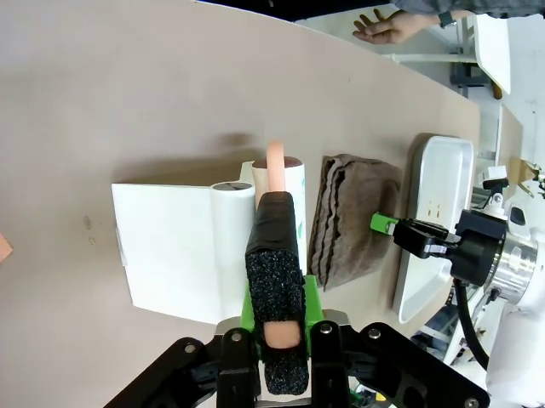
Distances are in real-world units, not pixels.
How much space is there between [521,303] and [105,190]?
41.9 cm

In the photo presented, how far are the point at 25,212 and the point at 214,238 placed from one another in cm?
13.7

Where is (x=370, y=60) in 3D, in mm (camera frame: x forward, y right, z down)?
(343, 116, -202)

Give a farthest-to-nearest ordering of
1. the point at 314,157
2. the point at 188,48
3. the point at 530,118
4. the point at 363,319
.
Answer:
1. the point at 530,118
2. the point at 363,319
3. the point at 314,157
4. the point at 188,48

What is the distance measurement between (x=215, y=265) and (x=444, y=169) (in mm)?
562

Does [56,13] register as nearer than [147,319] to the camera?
Yes

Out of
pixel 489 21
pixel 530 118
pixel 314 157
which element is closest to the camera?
pixel 314 157

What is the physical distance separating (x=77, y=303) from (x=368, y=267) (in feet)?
1.242

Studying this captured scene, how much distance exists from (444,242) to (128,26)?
0.368 metres

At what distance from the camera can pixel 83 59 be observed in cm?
16.1

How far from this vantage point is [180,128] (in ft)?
0.732

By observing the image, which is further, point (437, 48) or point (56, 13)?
point (437, 48)

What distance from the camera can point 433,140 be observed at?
0.465 metres

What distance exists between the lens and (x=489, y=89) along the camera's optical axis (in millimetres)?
2803

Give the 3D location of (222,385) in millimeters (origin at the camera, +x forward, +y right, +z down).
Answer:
(81, -17, 49)

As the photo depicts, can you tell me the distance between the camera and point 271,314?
10.8cm

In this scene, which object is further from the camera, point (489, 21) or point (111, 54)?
point (489, 21)

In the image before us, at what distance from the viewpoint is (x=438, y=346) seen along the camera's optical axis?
2021 millimetres

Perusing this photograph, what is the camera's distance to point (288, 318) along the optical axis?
0.108 meters

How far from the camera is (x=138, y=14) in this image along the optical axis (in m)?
0.173

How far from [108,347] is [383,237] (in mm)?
386

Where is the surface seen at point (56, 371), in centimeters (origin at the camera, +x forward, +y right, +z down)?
(19.2, -19.1, 13.1)

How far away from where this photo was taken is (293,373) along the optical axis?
4.45 inches
